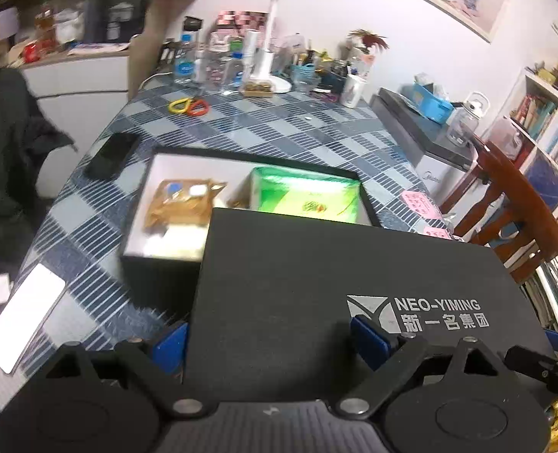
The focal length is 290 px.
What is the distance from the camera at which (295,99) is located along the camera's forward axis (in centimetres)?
92.7

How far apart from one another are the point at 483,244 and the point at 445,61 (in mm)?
1010

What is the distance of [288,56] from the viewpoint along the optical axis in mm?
1000

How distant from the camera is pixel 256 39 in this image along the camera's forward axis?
77.8 cm

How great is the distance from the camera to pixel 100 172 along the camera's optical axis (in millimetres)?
453

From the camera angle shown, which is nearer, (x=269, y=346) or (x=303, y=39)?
(x=269, y=346)

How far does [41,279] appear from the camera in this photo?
0.289 metres

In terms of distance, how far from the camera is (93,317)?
29.4 centimetres

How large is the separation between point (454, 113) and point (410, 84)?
0.292 meters

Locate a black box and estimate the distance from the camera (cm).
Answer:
(147, 262), 25.0 cm

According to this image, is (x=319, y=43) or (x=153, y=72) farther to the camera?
(x=319, y=43)

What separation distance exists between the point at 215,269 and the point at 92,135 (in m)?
1.128

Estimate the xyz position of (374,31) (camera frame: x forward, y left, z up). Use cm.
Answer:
(105.1, -44.4, 92.0)

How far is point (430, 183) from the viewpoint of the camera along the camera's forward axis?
1.025m

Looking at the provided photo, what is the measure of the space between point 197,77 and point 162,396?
0.968 m

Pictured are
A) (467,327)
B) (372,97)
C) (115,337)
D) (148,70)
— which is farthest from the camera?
(372,97)

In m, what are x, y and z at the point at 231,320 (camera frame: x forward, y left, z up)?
(0.139, 0.024, -0.048)

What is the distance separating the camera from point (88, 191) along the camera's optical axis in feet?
1.408

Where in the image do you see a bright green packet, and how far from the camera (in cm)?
[308,197], 35.0 cm
